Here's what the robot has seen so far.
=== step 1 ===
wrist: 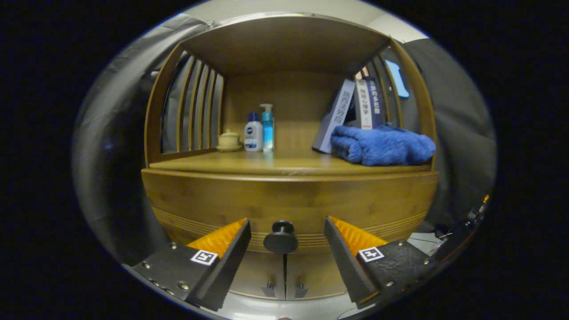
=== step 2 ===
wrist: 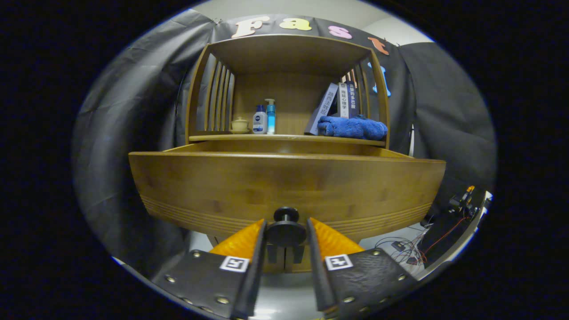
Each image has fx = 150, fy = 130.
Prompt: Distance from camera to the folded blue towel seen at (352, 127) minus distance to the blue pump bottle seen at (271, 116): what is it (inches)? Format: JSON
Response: {"answer_in": -9.5}

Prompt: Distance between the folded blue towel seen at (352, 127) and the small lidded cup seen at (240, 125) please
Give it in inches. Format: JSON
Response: {"answer_in": 16.9}

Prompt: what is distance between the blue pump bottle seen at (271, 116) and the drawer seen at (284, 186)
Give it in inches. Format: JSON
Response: {"answer_in": 20.0}

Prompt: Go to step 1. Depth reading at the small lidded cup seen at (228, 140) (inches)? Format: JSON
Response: {"answer_in": 17.0}

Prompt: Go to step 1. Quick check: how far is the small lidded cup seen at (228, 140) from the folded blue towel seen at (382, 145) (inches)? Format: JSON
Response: {"answer_in": 16.3}

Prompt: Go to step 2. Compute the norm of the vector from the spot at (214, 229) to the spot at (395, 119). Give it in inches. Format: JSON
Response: {"answer_in": 41.5}

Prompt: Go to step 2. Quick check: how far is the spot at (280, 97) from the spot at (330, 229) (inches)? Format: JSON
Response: {"answer_in": 26.4}

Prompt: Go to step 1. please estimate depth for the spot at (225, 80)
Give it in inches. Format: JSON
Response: {"answer_in": 17.0}

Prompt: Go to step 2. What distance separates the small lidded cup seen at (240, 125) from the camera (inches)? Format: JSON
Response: {"answer_in": 21.7}

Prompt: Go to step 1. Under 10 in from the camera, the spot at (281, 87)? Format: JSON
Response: {"answer": false}

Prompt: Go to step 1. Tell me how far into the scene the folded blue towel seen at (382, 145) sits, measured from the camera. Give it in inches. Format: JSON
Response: {"answer_in": 7.1}

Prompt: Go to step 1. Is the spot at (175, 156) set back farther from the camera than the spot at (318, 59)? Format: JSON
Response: {"answer": false}

